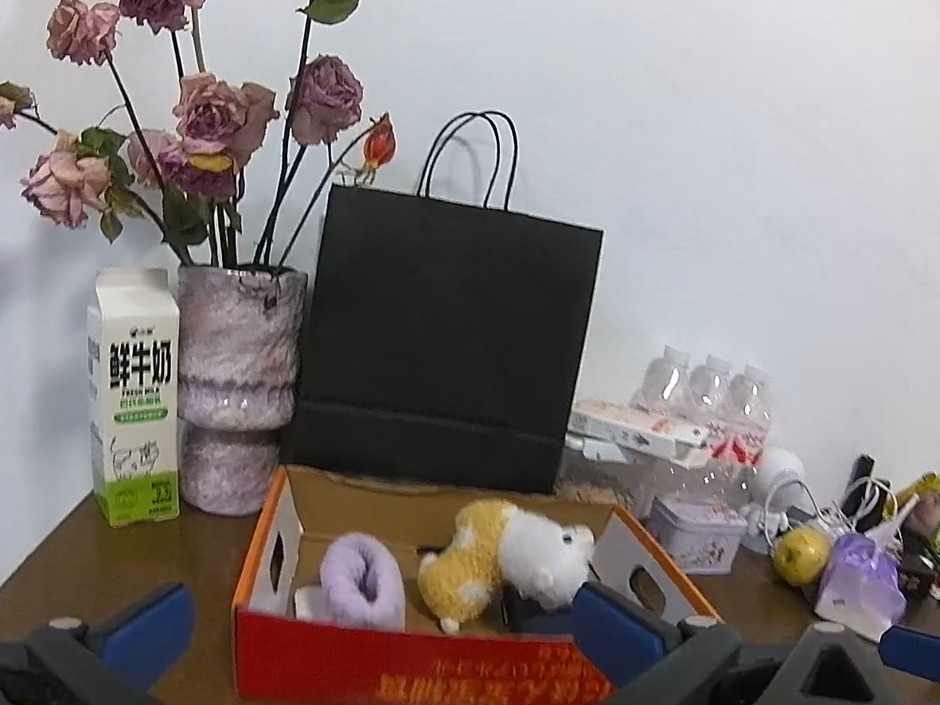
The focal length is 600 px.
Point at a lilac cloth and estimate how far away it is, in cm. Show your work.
Location: (363, 584)
Endpoints: (321, 582), (402, 582)
Size in pixels = 402 - 321 = 81 px
Real size: about 5.4 cm
Depth = focal length * real size / size in pixels = 600 * 5.4 / 81 = 40.0 cm
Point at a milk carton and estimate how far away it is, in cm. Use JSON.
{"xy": [133, 318], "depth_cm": 46.8}
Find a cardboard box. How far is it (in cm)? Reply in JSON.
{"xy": [283, 660], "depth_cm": 32.7}
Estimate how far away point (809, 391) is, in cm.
65.4
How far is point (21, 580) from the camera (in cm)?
40.4
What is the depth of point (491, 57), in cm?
53.6
